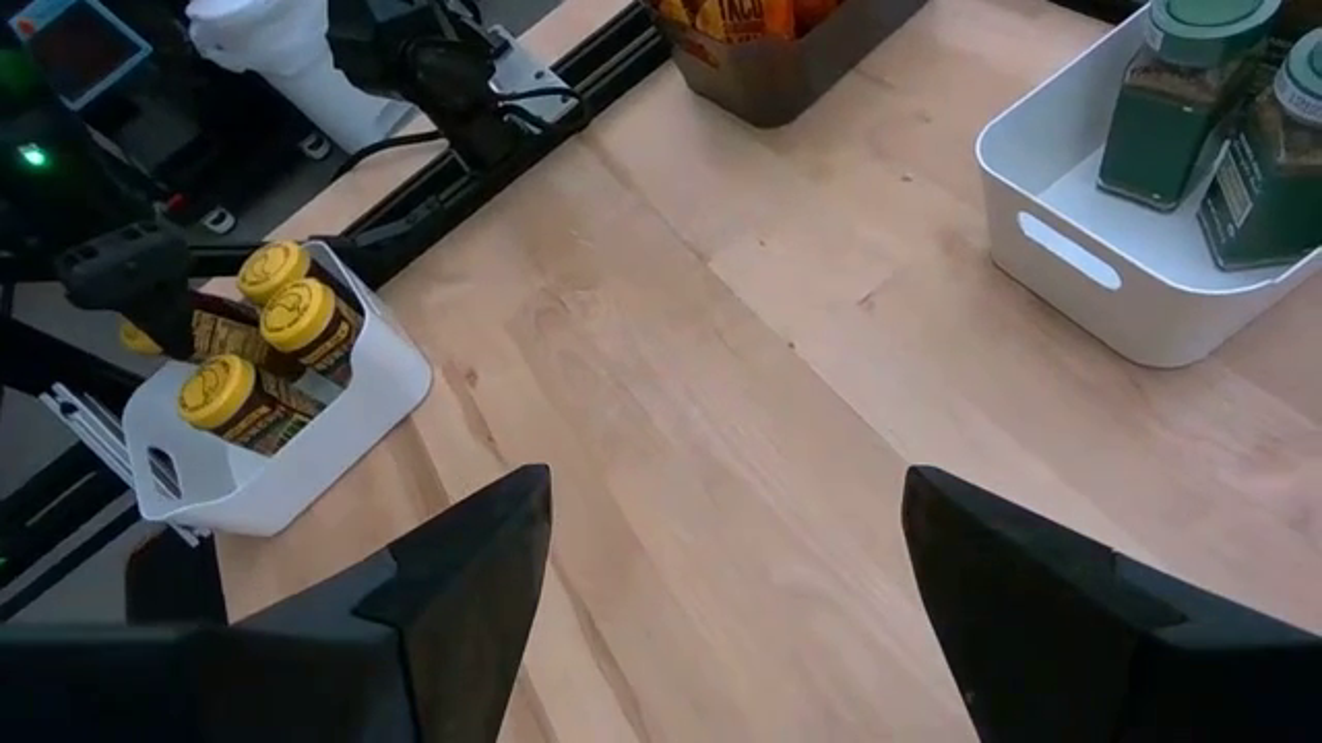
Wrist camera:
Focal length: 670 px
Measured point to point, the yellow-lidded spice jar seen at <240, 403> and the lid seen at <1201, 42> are 53 cm apart.
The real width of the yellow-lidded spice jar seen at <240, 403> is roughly 5 cm.
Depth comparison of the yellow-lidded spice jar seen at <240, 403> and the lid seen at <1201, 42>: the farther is the yellow-lidded spice jar.
